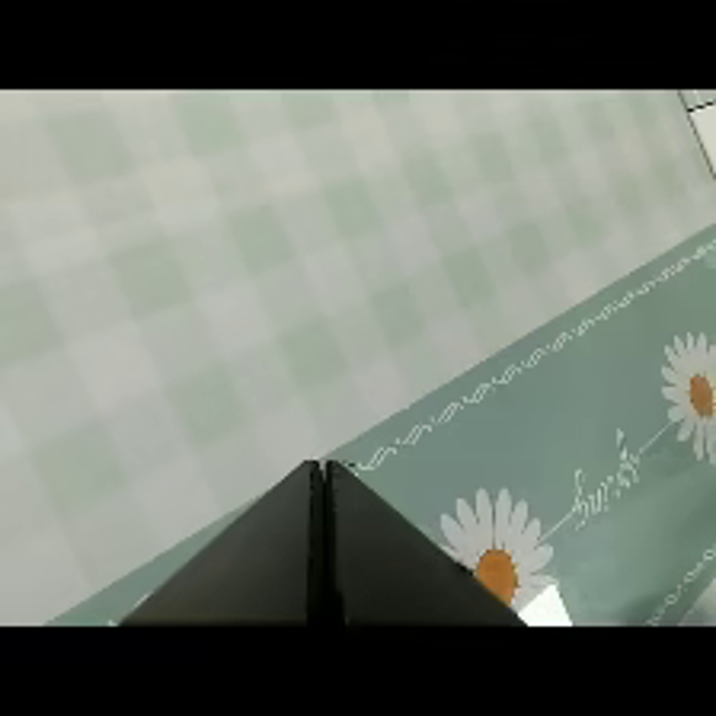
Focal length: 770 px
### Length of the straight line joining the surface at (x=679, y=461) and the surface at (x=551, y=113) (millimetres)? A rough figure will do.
310

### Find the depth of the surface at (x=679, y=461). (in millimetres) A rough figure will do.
639

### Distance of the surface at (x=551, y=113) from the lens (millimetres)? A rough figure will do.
639

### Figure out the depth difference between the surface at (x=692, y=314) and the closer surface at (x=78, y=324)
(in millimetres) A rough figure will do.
300

